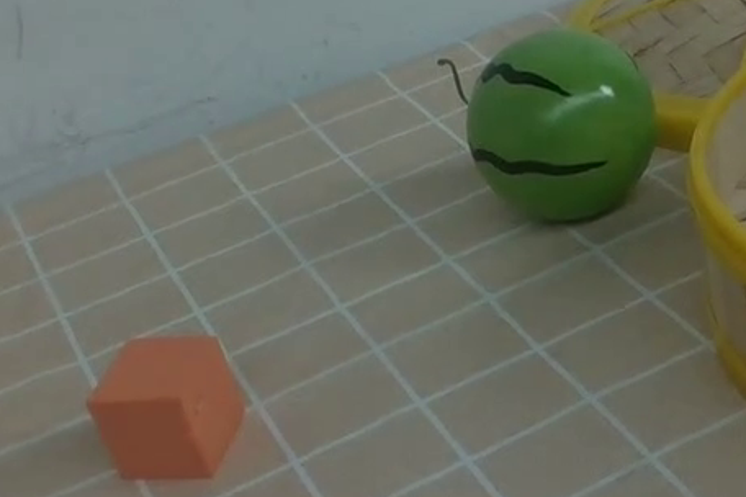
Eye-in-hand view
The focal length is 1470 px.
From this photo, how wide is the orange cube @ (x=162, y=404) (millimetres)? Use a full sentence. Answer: The real width of the orange cube @ (x=162, y=404) is roughly 54 millimetres.
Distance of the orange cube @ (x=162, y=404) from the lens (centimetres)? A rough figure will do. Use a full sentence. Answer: The camera is separated from the orange cube @ (x=162, y=404) by 49 centimetres.
